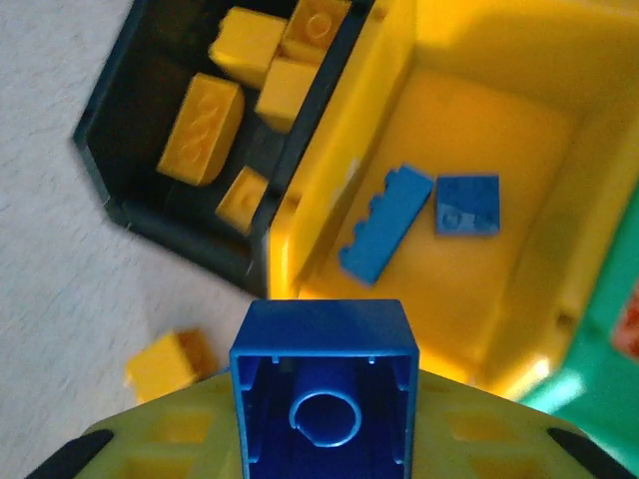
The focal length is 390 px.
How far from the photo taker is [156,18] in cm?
20.4

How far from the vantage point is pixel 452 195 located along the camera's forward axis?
0.670ft

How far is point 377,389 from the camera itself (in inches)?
3.23

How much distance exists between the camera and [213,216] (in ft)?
0.848

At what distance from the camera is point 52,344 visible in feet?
0.925

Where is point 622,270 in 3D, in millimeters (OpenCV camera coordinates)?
(106, 10, 136)

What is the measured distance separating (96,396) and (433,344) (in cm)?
23.4

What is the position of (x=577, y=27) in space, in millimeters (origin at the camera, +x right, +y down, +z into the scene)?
(105, -88, 158)

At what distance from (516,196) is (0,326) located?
372 millimetres

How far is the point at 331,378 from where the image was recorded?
0.074m

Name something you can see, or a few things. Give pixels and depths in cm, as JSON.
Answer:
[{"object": "yellow bin", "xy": [480, 130], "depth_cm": 22.5}, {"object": "blue brick", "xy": [325, 384], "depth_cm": 7.3}, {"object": "black bin", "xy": [190, 245], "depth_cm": 22.0}]

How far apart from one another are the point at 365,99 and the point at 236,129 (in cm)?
10.7

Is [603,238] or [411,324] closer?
[603,238]

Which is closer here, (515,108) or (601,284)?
(601,284)

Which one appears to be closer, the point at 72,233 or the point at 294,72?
the point at 294,72

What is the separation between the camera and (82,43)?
0.302 metres

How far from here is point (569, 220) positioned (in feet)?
0.530

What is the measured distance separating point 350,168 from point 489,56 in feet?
0.300
